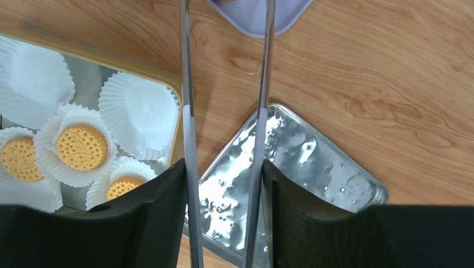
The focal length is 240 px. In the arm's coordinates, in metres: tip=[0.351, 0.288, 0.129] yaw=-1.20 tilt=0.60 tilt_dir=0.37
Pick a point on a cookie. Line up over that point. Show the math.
Cookie: pixel (18, 156)
Going straight down, the gripper lands at: (229, 124)
Error right in the picture ~ -0.211 m
Error up in the picture ~ -0.027 m
Picture right, in the arm's axes = (cos(yaw), sin(yaw)) = (cos(-1.20), sin(-1.20)) = (0.362, -0.932)
Picture up, in the arm's axes = (-sin(yaw), cos(yaw)) = (0.932, 0.362)
Move = error right * picture right + error up * picture up = -0.211 * (0.362, -0.932) + (-0.027) * (0.932, 0.362) = (-0.102, 0.187) m
Goal = tip + move = (0.351, 0.288) + (-0.102, 0.187) = (0.249, 0.475) m
Length of the move = sqrt((-0.102)**2 + 0.187**2) = 0.213 m
Already lined up (within 0.02 m)? 0.213 >= 0.02, so no
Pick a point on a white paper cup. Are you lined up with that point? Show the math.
White paper cup: pixel (138, 107)
Going straight down, the gripper lands at: (229, 124)
Error right in the picture ~ -0.087 m
Error up in the picture ~ 0.022 m
Picture right, in the arm's axes = (cos(yaw), sin(yaw)) = (cos(-1.20), sin(-1.20)) = (0.362, -0.932)
Picture up, in the arm's axes = (-sin(yaw), cos(yaw)) = (0.932, 0.362)
Move = error right * picture right + error up * picture up = -0.087 * (0.362, -0.932) + 0.022 * (0.932, 0.362) = (-0.011, 0.089) m
Goal = tip + move = (0.351, 0.288) + (-0.011, 0.089) = (0.340, 0.377) m
Length of the move = sqrt((-0.011)**2 + 0.089**2) = 0.090 m
Lined up (within 0.02 m)? 0.090 >= 0.02, so no
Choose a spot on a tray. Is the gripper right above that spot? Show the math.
Tray: pixel (307, 156)
Going straight down, the gripper lands at: (229, 124)
Error right in the picture ~ 0.084 m
Error up in the picture ~ -0.035 m
Picture right, in the arm's axes = (cos(yaw), sin(yaw)) = (cos(-1.20), sin(-1.20)) = (0.362, -0.932)
Picture up, in the arm's axes = (-sin(yaw), cos(yaw)) = (0.932, 0.362)
Move = error right * picture right + error up * picture up = 0.084 * (0.362, -0.932) + (-0.035) * (0.932, 0.362) = (-0.002, -0.091) m
Goal = tip + move = (0.351, 0.288) + (-0.002, -0.091) = (0.349, 0.197) m
Length of the move = sqrt((-0.002)**2 + (-0.091)**2) = 0.091 m
Lined up (within 0.02 m)? 0.091 >= 0.02, so no
